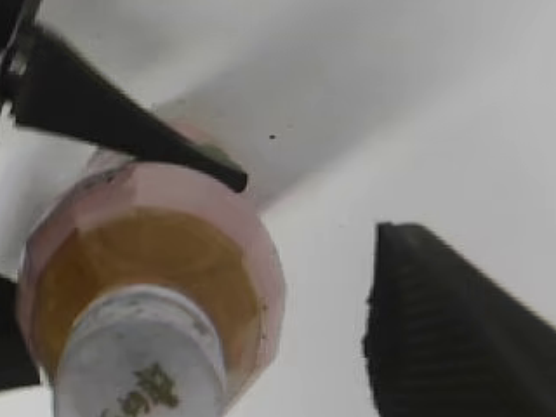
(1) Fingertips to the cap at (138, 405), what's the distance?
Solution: 2.3 cm
